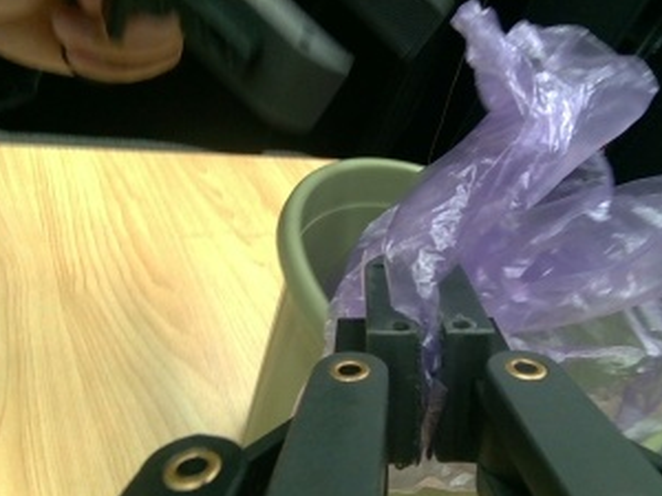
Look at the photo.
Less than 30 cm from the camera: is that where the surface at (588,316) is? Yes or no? Yes.
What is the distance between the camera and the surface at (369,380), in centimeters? ~7 cm.
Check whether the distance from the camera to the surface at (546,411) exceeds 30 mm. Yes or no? Yes.
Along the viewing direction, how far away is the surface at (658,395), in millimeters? ~118 mm.
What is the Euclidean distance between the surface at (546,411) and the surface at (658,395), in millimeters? ~85 mm.
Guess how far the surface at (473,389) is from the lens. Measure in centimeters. ~8 cm.
